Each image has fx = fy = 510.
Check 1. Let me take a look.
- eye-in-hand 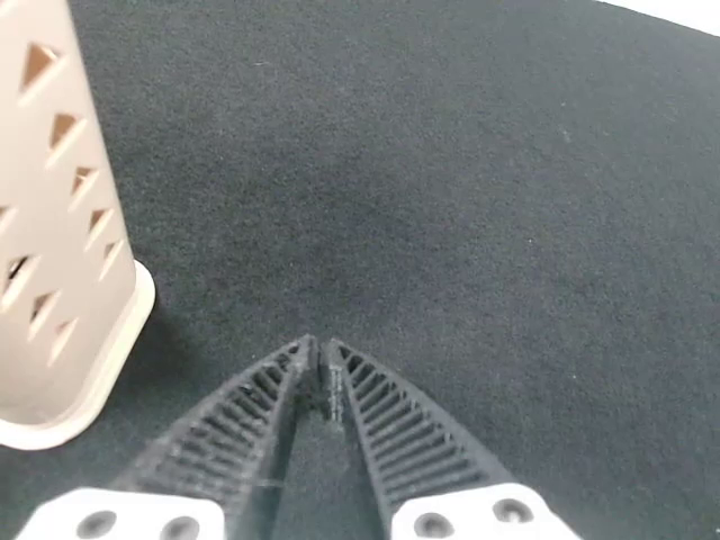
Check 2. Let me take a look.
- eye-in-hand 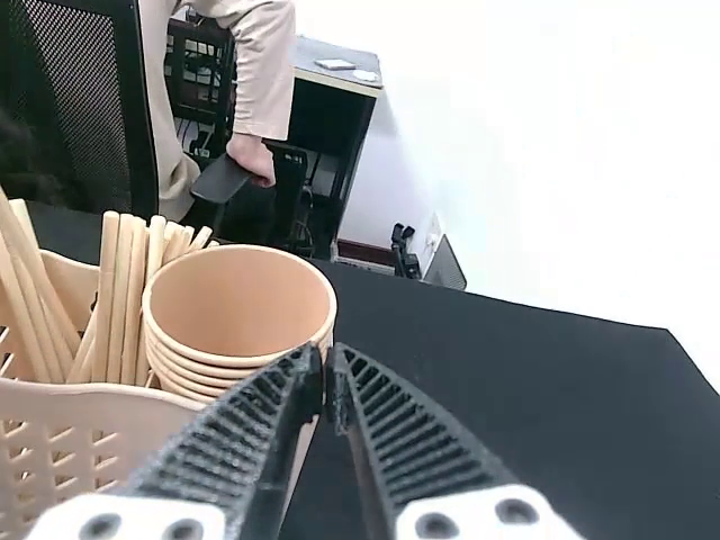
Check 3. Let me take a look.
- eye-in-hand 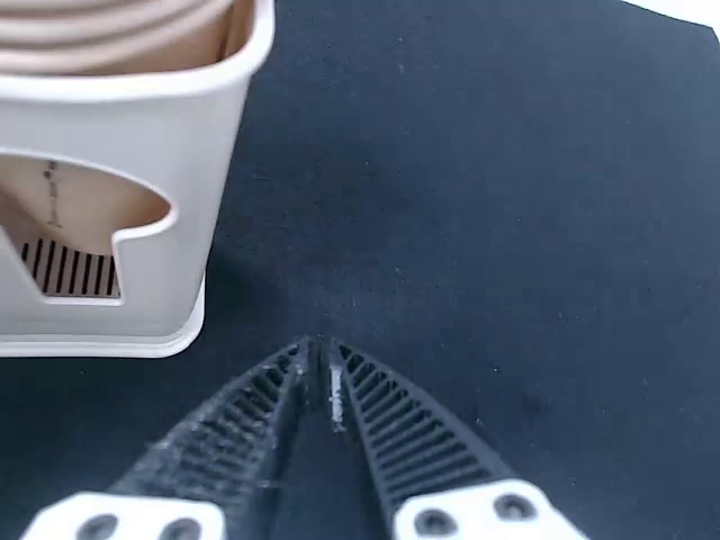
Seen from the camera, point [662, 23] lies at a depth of 19 inches.
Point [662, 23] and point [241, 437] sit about 22 inches from each other.
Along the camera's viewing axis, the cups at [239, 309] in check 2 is 9 inches out.
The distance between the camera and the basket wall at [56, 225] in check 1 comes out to 5 inches.
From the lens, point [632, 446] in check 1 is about 8 inches away.
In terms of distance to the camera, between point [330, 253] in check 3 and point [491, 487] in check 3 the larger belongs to point [330, 253] in check 3.
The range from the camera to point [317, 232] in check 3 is 11 inches.
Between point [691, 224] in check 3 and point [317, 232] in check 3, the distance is 12 inches.
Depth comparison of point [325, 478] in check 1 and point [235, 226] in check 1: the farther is point [235, 226] in check 1.
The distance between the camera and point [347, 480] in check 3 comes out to 9 inches.
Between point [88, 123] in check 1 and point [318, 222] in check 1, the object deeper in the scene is point [318, 222] in check 1.
